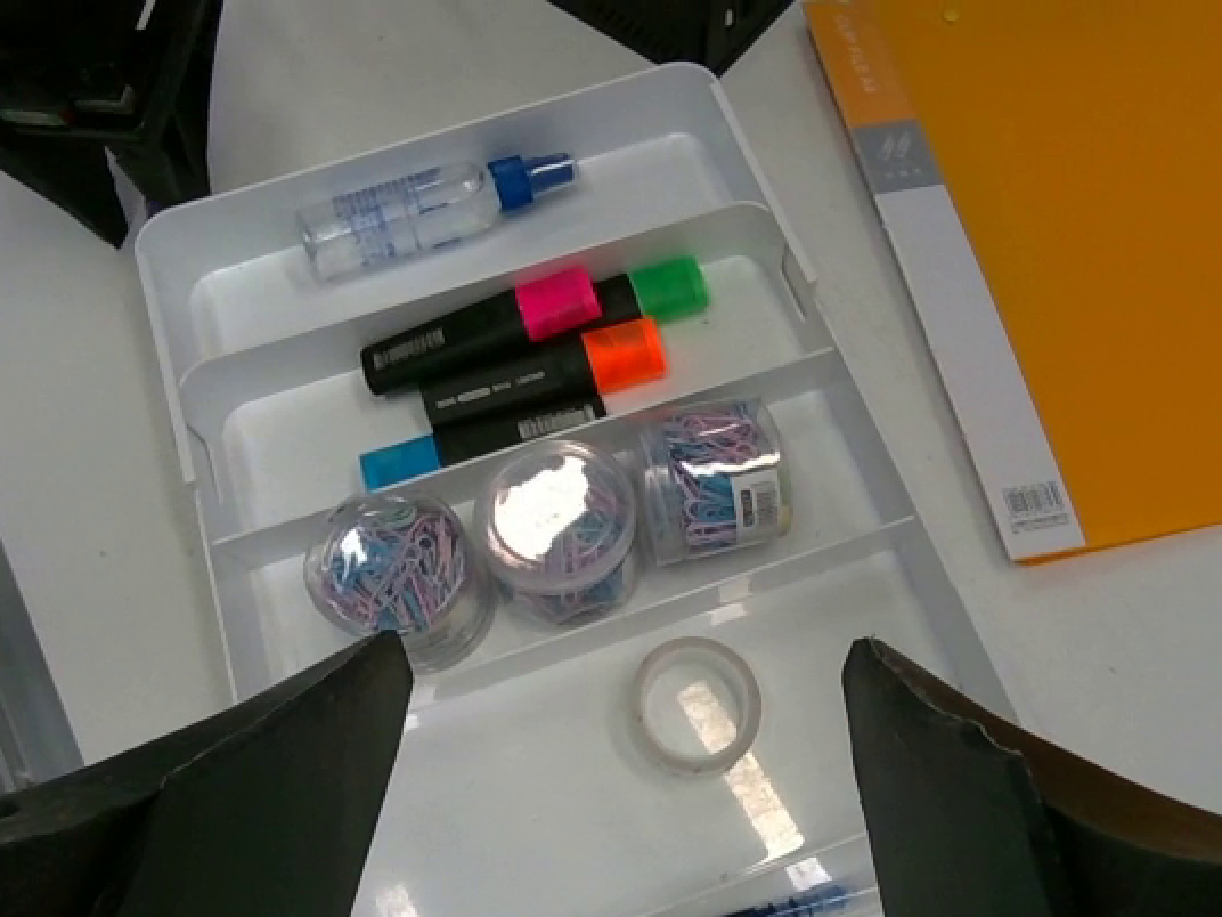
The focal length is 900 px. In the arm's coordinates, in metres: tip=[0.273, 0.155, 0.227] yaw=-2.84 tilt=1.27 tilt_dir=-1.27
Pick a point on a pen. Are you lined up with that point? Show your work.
Pen: pixel (826, 899)
Where the gripper would land, going straight down: (636, 805)
Gap right in the image ≈ 0.071 m
Gap up in the image ≈ -0.032 m
Image right, in the arm's axes = (cos(yaw), sin(yaw)) = (cos(-2.84), sin(-2.84)) = (-0.955, -0.297)
Image up, in the arm's axes = (-sin(yaw), cos(yaw)) = (0.297, -0.955)
Move = gap right × image right + gap up × image up = 0.071 × (-0.955, -0.297) + (-0.032) × (0.297, -0.955) = (-0.077, 0.009) m
Target = tip + move = (0.273, 0.155) + (-0.077, 0.009) = (0.196, 0.164) m
Distance to move = √((-0.077)² + 0.009²) = 0.078 m
Lined up (within 0.02 m)? 0.078 ≥ 0.02, so no
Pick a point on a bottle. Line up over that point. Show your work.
Bottle: pixel (379, 226)
Where the gripper would land, going straight down: (636, 805)
Gap right in the image ≈ -0.121 m
Gap up in the image ≈ 0.249 m
Image right, in the arm's axes = (cos(yaw), sin(yaw)) = (cos(-2.84), sin(-2.84)) = (-0.955, -0.297)
Image up, in the arm's axes = (-sin(yaw), cos(yaw)) = (0.297, -0.955)
Move = gap right × image right + gap up × image up = -0.121 × (-0.955, -0.297) + 0.249 × (0.297, -0.955) = (0.190, -0.202) m
Target = tip + move = (0.273, 0.155) + (0.190, -0.202) = (0.463, -0.047) m
Distance to move = √(0.190² + (-0.202)²) = 0.277 m
Lined up to begin with (within 0.02 m)? 0.277 ≥ 0.02, so no
